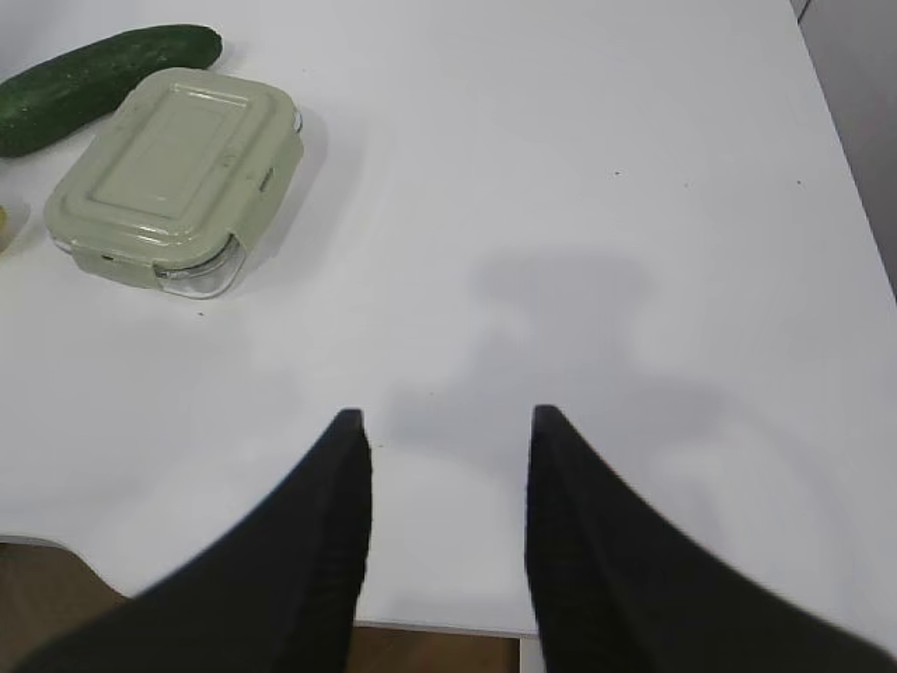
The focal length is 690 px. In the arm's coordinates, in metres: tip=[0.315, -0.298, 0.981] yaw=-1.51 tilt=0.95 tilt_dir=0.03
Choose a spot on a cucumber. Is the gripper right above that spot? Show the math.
Cucumber: at (66, 91)
Spot straight below the gripper: (417, 614)
Gap right in the picture ≈ -0.226 m
Gap up in the picture ≈ 0.307 m
Picture right, in the arm's axes = (cos(yaw), sin(yaw)) = (cos(-1.51), sin(-1.51)) = (0.061, -0.998)
Picture up, in the arm's axes = (-sin(yaw), cos(yaw)) = (0.998, 0.061)
Move = gap right × picture right + gap up × picture up = -0.226 × (0.061, -0.998) + 0.307 × (0.998, 0.061) = (0.293, 0.244) m
Goal = tip + move = (0.315, -0.298) + (0.293, 0.244) = (0.608, -0.054) m
Length of the move = √(0.293² + 0.244²) = 0.381 m
Lined up (within 0.02 m)? 0.381 ≥ 0.02, so no
